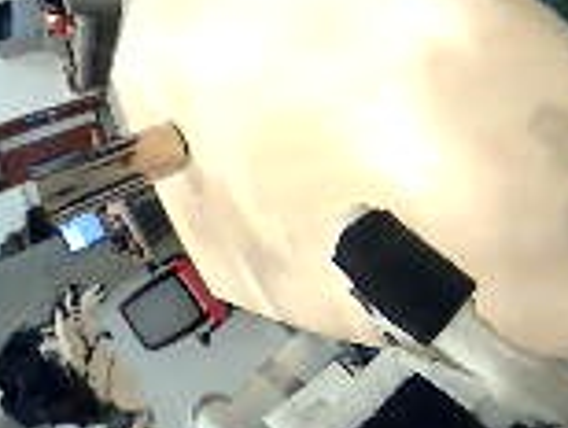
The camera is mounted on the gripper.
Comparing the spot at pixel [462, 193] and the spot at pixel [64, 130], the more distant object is the spot at pixel [64, 130].
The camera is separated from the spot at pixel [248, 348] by 2306 millimeters.
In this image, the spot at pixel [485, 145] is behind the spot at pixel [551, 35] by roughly 73 millimeters.
